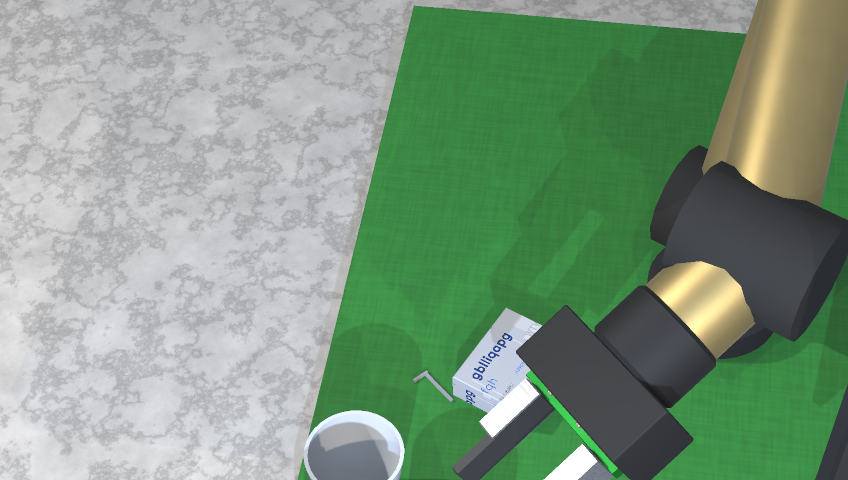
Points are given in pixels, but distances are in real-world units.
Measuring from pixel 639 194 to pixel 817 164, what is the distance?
39.6 cm

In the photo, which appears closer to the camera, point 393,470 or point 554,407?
point 554,407

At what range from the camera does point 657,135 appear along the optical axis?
1.41 meters

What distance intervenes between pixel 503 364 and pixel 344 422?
0.516 feet

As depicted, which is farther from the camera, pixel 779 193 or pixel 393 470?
pixel 393 470

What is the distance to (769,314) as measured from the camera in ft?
3.08

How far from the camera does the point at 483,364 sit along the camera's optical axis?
3.964 ft

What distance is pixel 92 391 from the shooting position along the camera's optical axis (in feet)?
6.90

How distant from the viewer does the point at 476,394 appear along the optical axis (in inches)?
47.19

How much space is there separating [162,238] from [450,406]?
1163 mm

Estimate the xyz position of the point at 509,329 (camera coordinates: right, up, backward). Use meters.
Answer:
(0.072, -0.075, -1.231)

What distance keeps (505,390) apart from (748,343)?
21.0 centimetres

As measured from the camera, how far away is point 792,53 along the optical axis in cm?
98.7

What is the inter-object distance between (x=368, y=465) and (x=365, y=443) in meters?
0.03

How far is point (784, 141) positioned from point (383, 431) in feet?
1.23

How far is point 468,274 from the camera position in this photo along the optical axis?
4.279 ft

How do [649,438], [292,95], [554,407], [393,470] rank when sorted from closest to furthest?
[649,438] < [554,407] < [393,470] < [292,95]

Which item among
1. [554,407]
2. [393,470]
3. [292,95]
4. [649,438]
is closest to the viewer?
[649,438]

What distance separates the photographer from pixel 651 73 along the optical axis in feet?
4.80

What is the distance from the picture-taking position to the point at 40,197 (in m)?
2.35

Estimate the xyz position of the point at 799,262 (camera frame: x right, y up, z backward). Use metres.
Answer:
(0.235, -0.014, -0.920)

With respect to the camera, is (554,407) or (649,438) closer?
(649,438)

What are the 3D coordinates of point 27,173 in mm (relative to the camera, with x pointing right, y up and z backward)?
(-644, 108, -2384)
